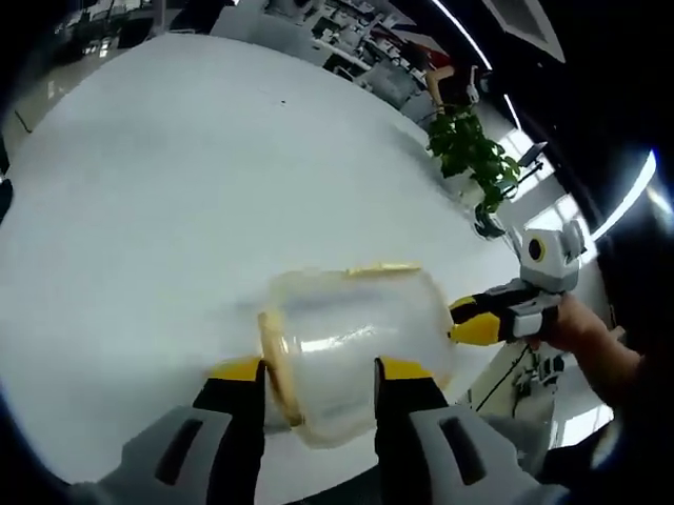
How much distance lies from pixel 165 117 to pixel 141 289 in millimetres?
248

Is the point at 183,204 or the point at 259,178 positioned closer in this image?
the point at 183,204

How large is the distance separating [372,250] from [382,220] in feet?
0.220

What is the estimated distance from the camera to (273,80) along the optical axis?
1.266 feet

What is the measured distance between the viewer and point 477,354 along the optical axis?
0.300 meters

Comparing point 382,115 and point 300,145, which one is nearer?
point 300,145

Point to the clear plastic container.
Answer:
(348, 342)

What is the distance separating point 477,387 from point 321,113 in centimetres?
215.2

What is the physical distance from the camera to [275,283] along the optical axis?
193 mm

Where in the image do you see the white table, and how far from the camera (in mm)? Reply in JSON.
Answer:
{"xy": [190, 179], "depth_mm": 190}

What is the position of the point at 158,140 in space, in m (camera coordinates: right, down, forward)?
(-0.214, -0.142, 0.184)

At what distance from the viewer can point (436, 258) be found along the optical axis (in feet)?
1.174

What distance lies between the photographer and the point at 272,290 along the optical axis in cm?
18.8

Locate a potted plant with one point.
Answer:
(472,158)

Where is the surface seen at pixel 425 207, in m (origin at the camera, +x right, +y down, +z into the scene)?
(0.196, -0.101, 0.431)

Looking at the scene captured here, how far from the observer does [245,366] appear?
9.1cm

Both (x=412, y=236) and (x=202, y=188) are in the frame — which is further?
(x=412, y=236)

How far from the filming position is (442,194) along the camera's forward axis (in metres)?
0.539

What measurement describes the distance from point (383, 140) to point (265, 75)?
0.340m

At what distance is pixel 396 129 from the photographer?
0.613m
